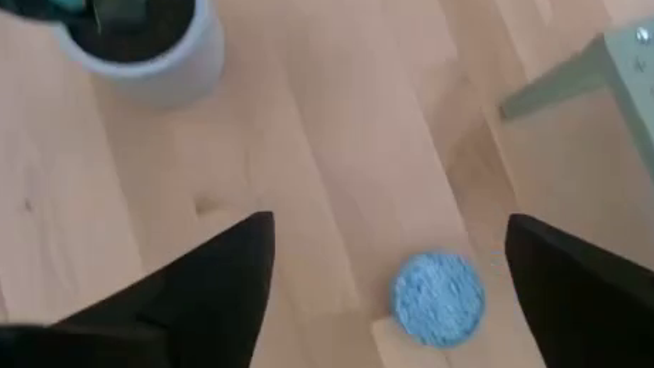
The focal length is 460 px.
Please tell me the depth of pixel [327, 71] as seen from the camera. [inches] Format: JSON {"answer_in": 14.2}
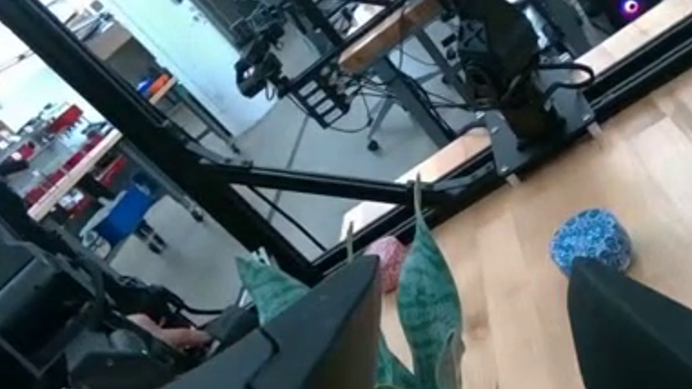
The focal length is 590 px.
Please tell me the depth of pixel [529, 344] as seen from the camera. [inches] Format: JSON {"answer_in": 18.7}
